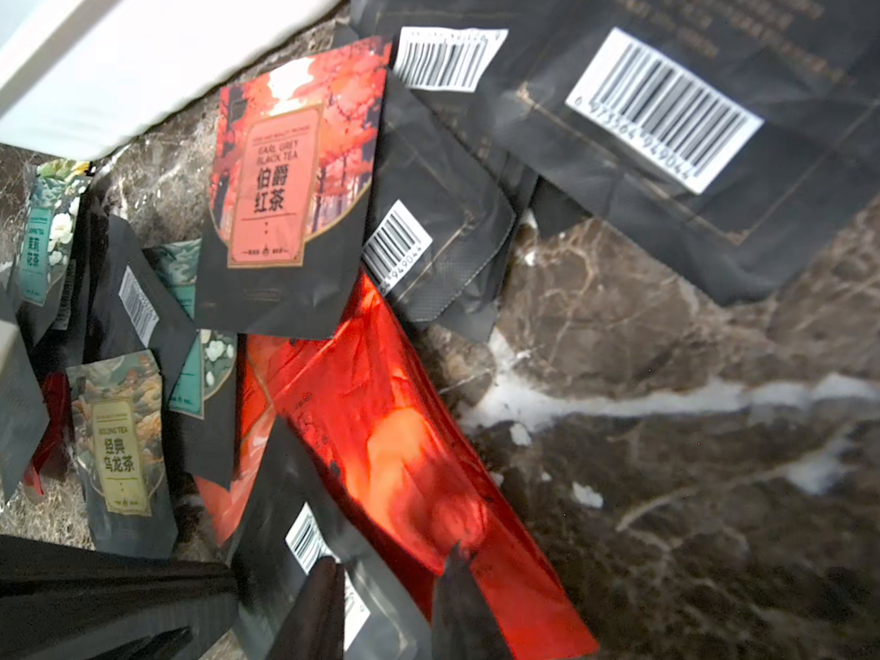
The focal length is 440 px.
How far in the gripper's pointing direction does the red foil sachet at pixel [406, 460] lie beyond the fingertips, in centimeters? Answer in a sentence.
=> Looking down the gripper's axis, the fingertips are behind the red foil sachet at pixel [406, 460] by 2.3 cm.
How much left-right adjustment before the fingers are lined up with the red foil sachet at pixel [406, 460], in centimeters? Answer in a sentence.
=> Taken left-right from the claw, the red foil sachet at pixel [406, 460] is located 0.6 cm to the right.
In the gripper's own coordinates, how far up or down is the red foil sachet at pixel [406, 460] from its approach axis, in centimeters? Answer in a sentence.
=> On the wrist cam picture, the red foil sachet at pixel [406, 460] is away from where the fingers aim, vertically, by 0.8 cm up.
